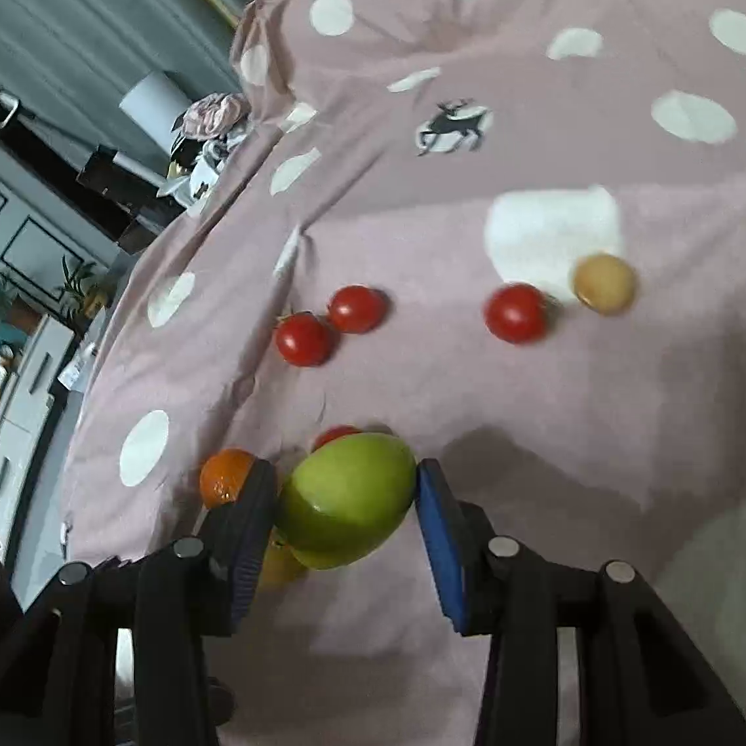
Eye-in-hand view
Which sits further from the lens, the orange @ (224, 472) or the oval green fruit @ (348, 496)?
The orange is deeper.
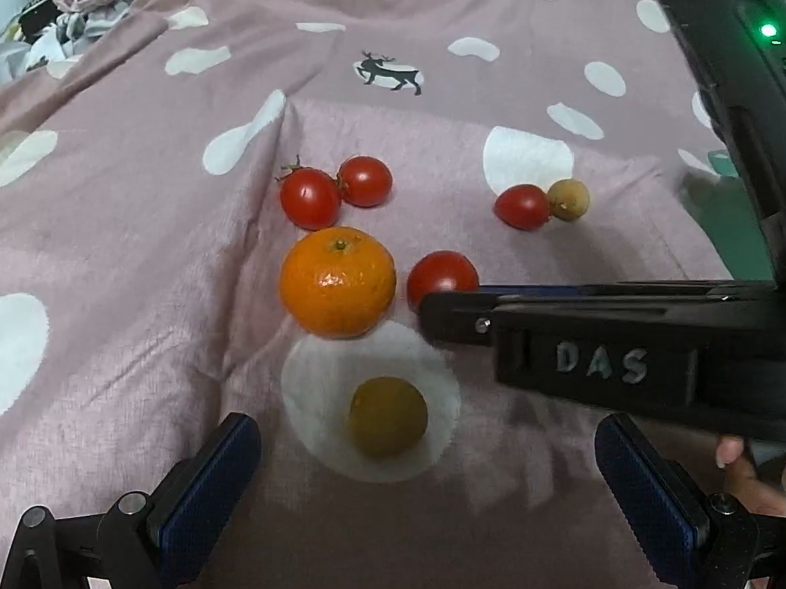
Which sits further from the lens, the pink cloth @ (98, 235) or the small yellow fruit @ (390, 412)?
The pink cloth is deeper.
